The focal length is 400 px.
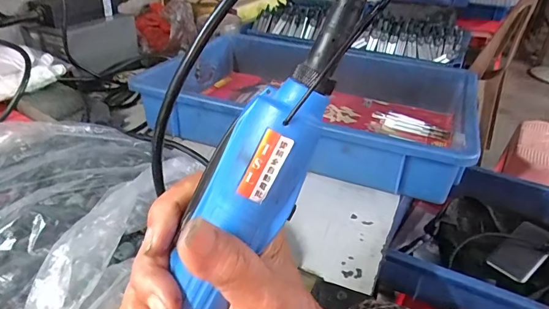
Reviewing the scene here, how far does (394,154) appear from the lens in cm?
43.3

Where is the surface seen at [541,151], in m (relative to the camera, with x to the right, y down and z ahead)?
(0.605, -0.008, 0.915)

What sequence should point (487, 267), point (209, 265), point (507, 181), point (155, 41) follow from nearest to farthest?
1. point (209, 265)
2. point (487, 267)
3. point (507, 181)
4. point (155, 41)

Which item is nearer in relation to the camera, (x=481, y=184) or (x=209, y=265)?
(x=209, y=265)

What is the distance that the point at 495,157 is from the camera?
210.9cm

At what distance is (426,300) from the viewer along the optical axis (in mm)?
531

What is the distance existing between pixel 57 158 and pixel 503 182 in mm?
653

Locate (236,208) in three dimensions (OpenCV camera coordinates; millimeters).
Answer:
(-16, 23, 173)

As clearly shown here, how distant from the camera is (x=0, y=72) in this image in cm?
56.1

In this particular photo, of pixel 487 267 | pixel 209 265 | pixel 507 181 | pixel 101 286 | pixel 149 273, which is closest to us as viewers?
pixel 209 265

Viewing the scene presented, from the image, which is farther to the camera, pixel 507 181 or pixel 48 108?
pixel 507 181

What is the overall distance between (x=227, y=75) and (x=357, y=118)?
0.889 ft

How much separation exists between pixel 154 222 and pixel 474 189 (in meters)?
0.624

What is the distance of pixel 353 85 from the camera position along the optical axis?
0.711 m

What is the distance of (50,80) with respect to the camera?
0.610m

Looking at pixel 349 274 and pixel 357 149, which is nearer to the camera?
pixel 349 274

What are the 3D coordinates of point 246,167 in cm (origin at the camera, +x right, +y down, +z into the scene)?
(-1.2, 0.5, 16.6)

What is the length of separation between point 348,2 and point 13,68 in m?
0.570

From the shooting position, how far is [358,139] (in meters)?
0.440

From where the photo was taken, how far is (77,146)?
0.416 meters

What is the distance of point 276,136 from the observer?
0.530ft

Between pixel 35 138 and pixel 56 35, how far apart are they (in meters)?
0.325

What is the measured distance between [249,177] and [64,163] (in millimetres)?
301
